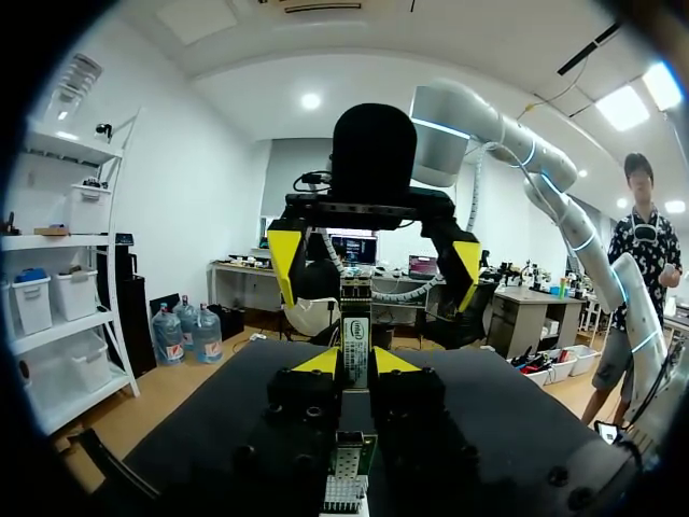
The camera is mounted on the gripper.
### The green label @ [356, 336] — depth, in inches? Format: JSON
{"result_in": 3.9}

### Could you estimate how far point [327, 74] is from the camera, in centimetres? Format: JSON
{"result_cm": 147.9}

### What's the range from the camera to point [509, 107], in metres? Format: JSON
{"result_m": 1.400}

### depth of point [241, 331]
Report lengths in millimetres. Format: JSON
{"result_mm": 2297}

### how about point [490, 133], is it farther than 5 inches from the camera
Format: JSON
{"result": true}

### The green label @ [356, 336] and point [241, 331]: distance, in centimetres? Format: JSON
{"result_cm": 266.5}

